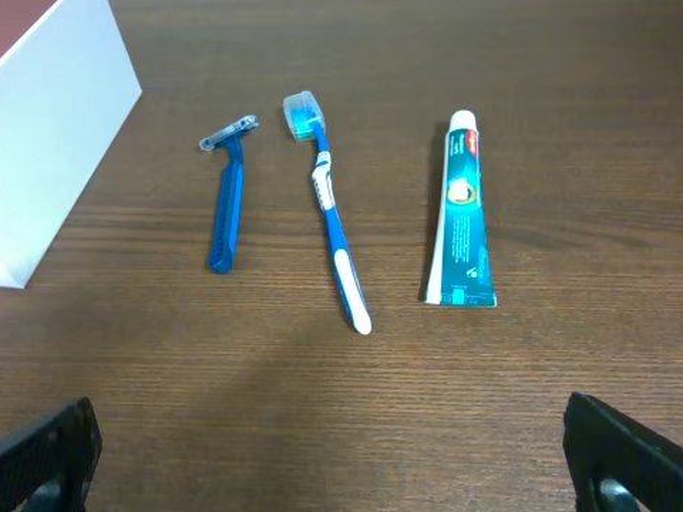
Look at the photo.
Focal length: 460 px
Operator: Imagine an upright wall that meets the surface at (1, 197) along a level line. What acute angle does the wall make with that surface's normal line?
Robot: Roughly 88°
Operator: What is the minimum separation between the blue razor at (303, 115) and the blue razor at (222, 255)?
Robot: Roughly 0.020 meters
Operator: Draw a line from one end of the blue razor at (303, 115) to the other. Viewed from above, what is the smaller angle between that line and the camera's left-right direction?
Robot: Roughly 75°
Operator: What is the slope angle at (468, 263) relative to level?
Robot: Roughly 15°
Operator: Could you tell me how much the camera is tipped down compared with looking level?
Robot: Roughly 53°
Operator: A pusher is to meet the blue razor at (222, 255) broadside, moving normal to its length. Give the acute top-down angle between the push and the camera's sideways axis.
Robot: Roughly 1°
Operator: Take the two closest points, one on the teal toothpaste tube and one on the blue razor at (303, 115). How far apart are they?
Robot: Roughly 0.032 meters
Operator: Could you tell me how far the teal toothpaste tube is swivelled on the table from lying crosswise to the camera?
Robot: Roughly 87°
